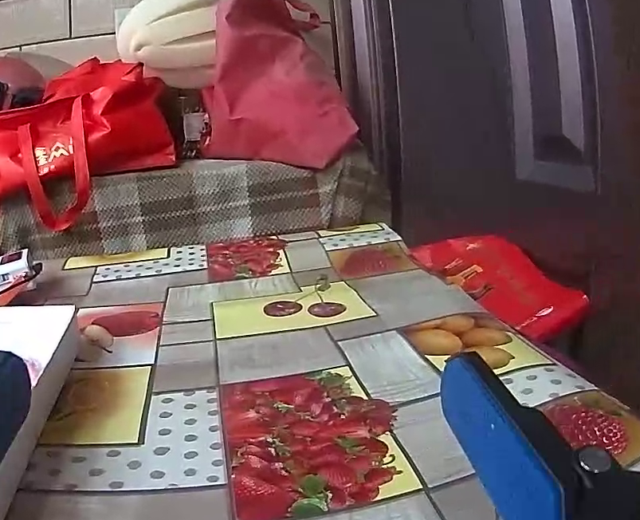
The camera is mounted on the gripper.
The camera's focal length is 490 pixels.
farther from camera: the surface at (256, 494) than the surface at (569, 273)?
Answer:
No.
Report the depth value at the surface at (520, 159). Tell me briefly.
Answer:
0.804 m, roughly.
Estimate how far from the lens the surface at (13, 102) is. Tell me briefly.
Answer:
0.828 m, roughly.
